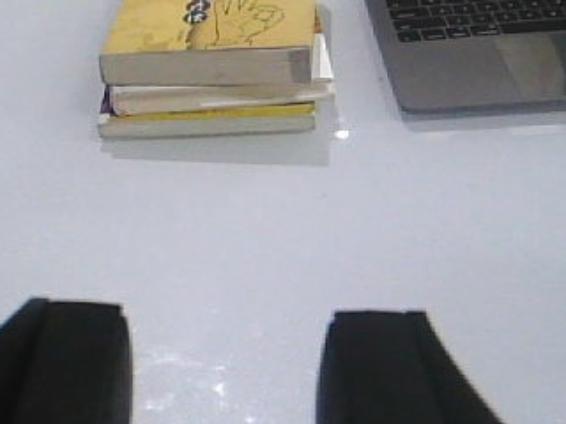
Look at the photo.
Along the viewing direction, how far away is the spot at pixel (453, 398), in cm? 9.8 cm
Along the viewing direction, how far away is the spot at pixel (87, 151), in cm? 60.0 cm
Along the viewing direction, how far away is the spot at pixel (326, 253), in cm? 51.9 cm
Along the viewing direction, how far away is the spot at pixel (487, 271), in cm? 50.6 cm
